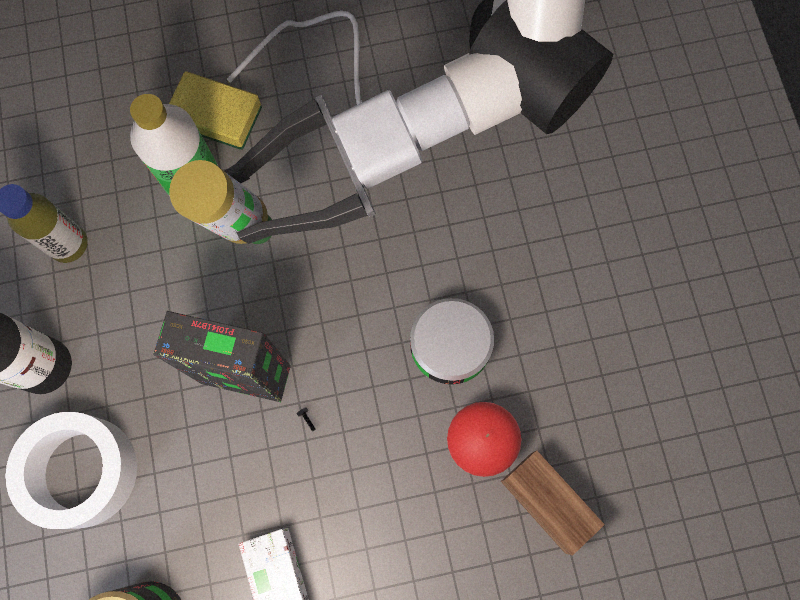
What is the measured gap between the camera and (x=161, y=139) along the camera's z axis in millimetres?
765

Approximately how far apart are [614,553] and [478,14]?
1.947 ft

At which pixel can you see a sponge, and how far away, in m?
[218, 109], 0.894 m

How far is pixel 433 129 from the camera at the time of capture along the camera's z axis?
0.64 metres

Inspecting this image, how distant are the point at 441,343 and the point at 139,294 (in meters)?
0.33

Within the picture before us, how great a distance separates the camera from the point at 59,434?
0.80 meters

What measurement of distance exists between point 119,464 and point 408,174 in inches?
16.74

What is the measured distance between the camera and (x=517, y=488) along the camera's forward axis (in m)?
0.78

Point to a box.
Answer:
[223,356]

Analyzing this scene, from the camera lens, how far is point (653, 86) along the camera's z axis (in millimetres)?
925

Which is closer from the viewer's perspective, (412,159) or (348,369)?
(412,159)

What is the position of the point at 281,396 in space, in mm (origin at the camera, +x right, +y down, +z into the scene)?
(-122, 99, 834)

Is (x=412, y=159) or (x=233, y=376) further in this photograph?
(x=233, y=376)

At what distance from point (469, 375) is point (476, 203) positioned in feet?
0.65

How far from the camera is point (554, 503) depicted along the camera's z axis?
77.1 cm

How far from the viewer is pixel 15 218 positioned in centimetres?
76.8

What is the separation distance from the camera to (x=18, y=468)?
77.9cm

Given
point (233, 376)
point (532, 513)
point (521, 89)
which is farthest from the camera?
point (532, 513)

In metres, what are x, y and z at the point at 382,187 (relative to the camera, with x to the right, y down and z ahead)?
(-0.019, -0.124, 0.898)
